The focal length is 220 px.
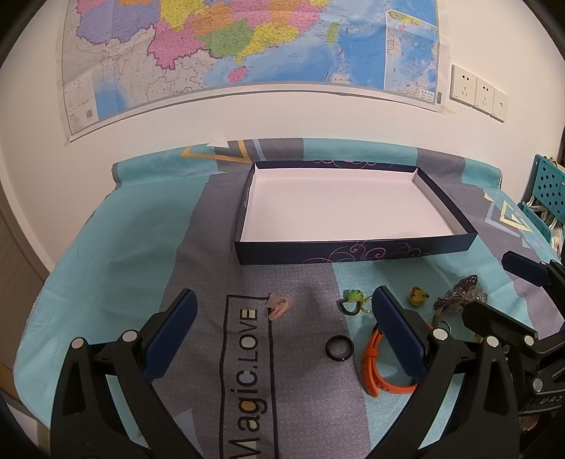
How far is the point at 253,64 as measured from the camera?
0.305 m

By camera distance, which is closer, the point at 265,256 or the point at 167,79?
the point at 265,256

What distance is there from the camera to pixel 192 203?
302mm

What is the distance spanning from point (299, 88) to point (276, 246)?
0.308 meters

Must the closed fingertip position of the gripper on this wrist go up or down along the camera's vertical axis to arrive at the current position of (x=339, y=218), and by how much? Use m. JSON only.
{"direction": "up", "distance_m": 0.048}

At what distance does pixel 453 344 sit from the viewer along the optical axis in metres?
0.054

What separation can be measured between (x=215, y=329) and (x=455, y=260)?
0.279 m

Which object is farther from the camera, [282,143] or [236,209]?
[282,143]

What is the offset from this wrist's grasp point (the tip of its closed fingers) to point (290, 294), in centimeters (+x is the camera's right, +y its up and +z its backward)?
(0.5, -2.5, -5.9)

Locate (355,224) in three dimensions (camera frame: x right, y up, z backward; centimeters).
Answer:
(8.9, 0.5, -26.1)

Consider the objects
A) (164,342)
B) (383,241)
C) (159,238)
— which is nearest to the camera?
(164,342)

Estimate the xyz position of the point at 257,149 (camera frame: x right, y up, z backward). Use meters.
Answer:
(-0.051, 0.148, -0.391)

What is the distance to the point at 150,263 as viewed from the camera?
213 mm

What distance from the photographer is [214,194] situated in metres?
0.317

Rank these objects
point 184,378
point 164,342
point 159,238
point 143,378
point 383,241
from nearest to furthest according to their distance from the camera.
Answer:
point 143,378 < point 164,342 < point 184,378 < point 383,241 < point 159,238

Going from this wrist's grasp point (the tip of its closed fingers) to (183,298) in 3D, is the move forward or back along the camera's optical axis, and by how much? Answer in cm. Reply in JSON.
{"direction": "back", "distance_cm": 3.7}

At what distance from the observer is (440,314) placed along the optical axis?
0.490ft

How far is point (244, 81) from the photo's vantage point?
12.83 inches

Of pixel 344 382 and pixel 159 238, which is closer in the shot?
pixel 344 382

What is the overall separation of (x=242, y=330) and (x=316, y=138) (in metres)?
0.364

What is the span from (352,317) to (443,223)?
0.715 feet

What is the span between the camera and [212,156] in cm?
39.5

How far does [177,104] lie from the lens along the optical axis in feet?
1.117

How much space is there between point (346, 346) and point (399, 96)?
1.465 ft

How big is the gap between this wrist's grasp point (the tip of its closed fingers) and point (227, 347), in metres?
0.076

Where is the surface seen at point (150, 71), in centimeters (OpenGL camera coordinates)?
(-26.5, 31.2, -28.4)

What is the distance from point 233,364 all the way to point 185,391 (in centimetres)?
4.6
